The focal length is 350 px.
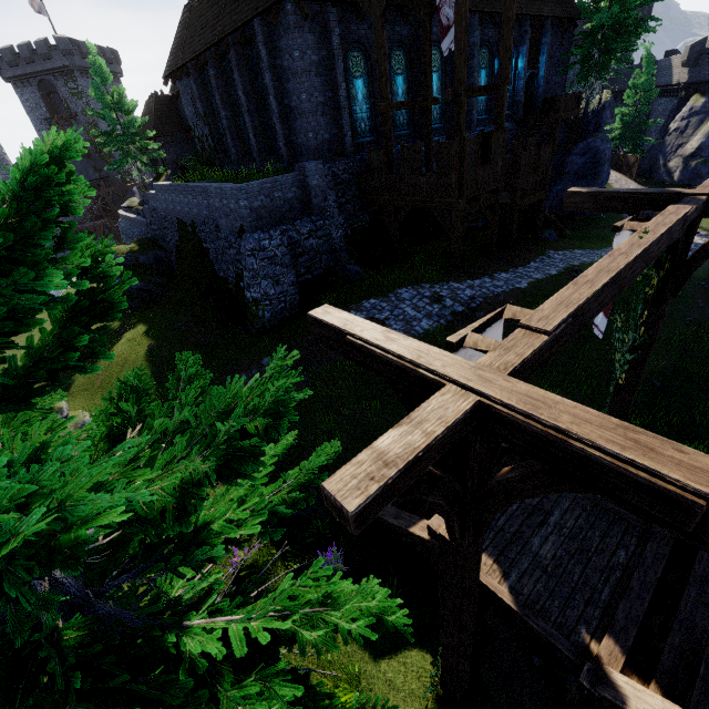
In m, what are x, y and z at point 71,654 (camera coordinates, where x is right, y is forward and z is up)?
(-1.76, 2.21, -1.86)

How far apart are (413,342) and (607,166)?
35.8m

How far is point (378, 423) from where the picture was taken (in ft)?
34.5

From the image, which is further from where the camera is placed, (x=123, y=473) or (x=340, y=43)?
(x=340, y=43)

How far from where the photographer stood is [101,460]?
185cm

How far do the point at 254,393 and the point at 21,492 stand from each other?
1471mm

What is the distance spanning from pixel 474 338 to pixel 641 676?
226 inches

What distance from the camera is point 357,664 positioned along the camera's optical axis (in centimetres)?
628

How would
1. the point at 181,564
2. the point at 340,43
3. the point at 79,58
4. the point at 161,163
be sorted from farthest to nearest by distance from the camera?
the point at 79,58 > the point at 161,163 > the point at 340,43 > the point at 181,564

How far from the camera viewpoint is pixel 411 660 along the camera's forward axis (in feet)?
20.6

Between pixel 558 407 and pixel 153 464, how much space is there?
297cm

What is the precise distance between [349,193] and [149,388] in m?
16.7

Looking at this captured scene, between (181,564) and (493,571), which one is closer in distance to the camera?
(181,564)

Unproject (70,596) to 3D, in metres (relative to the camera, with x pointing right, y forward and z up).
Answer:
(-2.30, 2.87, -1.96)

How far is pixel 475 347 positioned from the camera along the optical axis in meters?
2.98

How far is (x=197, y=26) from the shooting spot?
2044cm

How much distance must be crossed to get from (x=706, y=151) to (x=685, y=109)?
597 cm

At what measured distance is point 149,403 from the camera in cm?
426

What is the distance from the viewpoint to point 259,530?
3.91 m

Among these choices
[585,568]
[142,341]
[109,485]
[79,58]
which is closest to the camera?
[109,485]

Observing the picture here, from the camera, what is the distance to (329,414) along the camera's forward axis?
10.9 meters

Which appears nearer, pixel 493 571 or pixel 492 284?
pixel 493 571

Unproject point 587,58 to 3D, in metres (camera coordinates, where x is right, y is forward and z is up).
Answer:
(17.64, 26.81, 22.41)
